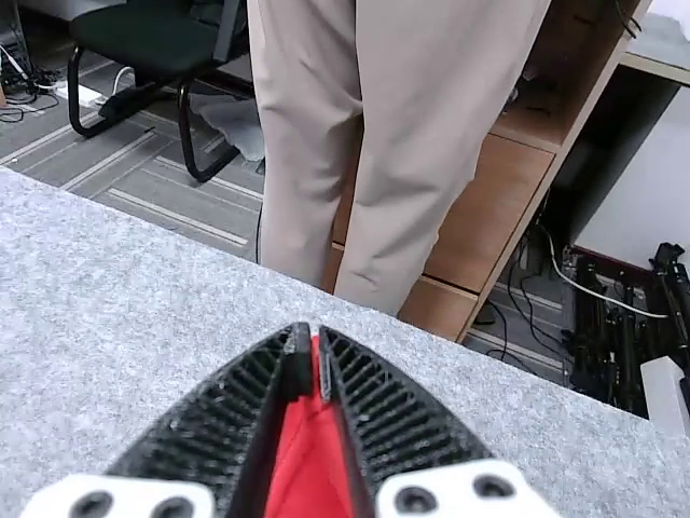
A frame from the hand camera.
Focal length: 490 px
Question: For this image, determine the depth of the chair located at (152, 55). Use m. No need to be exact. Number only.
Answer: 1.52

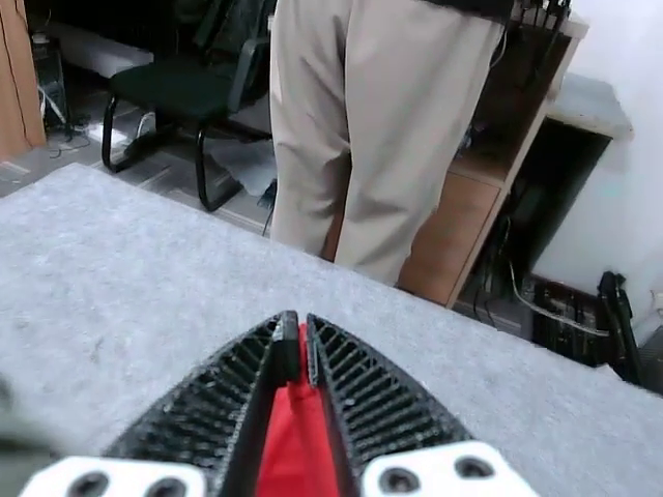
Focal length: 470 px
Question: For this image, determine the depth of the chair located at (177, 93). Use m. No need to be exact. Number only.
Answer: 1.86

